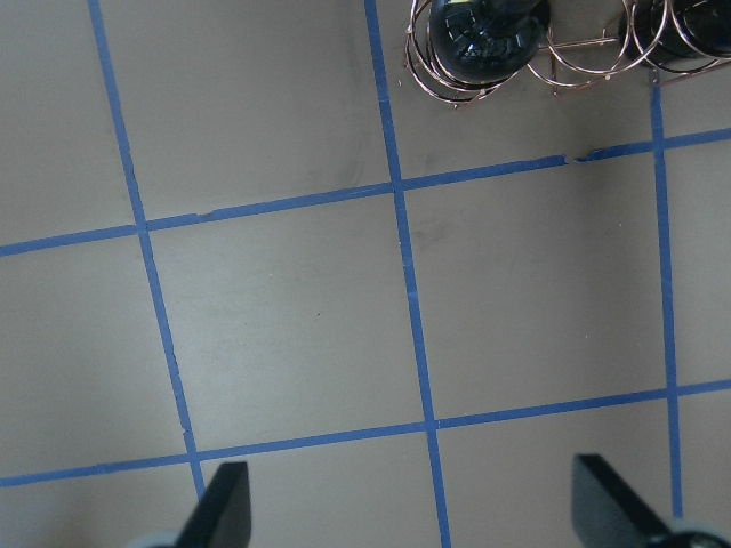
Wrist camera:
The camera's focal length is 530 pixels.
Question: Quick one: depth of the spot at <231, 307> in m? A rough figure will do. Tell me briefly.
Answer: About 0.52 m.

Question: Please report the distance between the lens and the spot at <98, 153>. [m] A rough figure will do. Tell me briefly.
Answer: I'd say 0.49 m.

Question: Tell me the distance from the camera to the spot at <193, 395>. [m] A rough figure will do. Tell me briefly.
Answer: Close to 0.53 m.

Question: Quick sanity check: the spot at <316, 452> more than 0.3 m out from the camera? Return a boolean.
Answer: True

